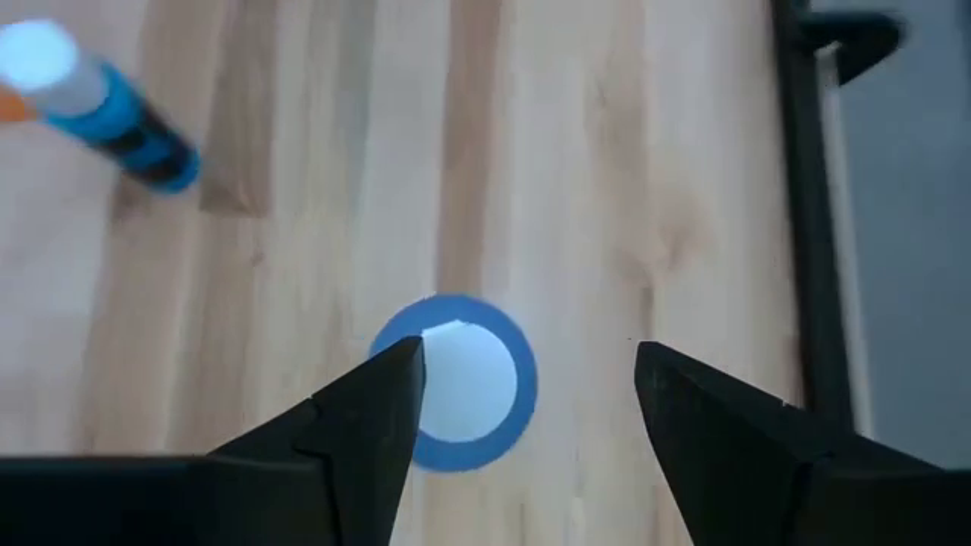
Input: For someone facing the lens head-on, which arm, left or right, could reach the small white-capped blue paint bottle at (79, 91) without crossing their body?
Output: right
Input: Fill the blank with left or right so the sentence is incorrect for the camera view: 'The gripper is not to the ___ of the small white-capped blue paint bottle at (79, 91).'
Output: right
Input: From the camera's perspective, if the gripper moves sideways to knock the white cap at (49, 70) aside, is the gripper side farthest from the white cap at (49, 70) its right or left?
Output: right
